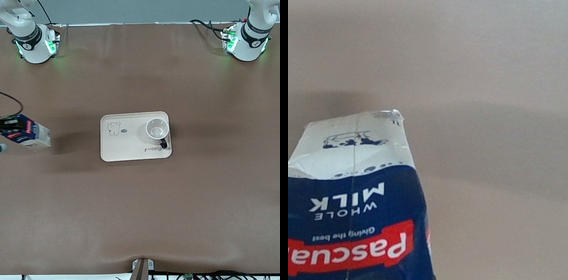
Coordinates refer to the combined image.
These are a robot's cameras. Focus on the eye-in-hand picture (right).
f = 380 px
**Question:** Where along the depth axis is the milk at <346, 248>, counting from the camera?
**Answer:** 0.130 m

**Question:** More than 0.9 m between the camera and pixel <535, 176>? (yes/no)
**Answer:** No

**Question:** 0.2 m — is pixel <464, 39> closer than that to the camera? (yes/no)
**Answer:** No

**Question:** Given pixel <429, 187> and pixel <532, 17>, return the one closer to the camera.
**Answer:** Pixel <532, 17>

